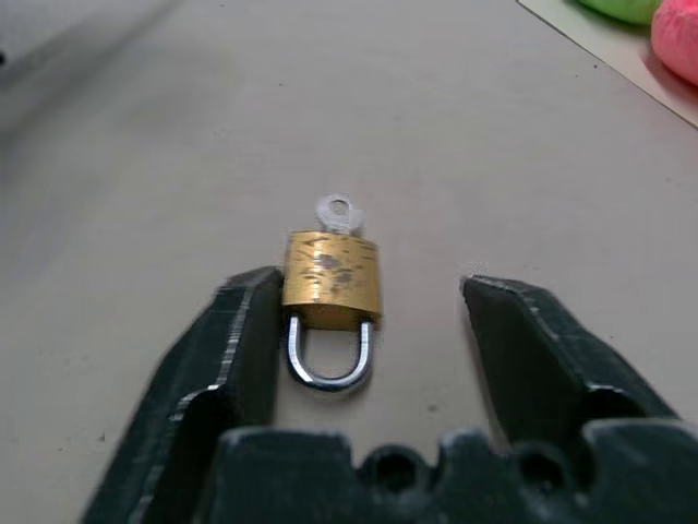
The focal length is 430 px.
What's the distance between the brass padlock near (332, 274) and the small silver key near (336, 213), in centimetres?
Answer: 3.1 cm
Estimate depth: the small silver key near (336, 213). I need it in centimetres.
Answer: 13.0 cm
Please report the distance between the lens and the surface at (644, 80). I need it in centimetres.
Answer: 22.2 cm
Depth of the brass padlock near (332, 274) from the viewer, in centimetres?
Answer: 10.4 cm
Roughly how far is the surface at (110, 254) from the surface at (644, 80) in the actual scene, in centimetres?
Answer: 26.0 cm
